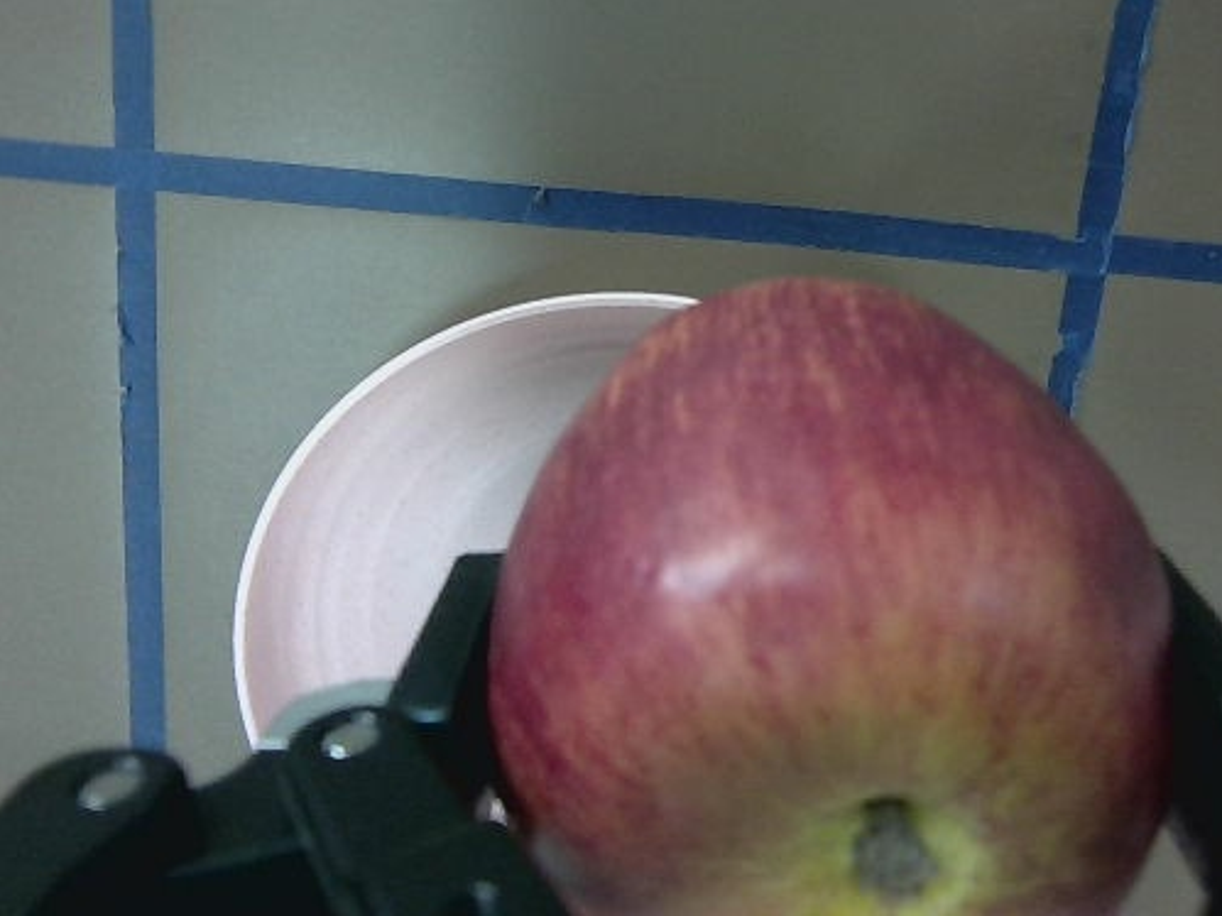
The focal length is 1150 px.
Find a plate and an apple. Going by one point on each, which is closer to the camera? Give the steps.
Plate: at (417, 469), depth ≈ 29.3 cm
Apple: at (831, 623), depth ≈ 9.7 cm
Depths: 9.7 < 29.3
Closer to the camera: apple
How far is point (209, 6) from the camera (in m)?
0.274
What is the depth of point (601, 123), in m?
0.281
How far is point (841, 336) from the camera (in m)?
0.122
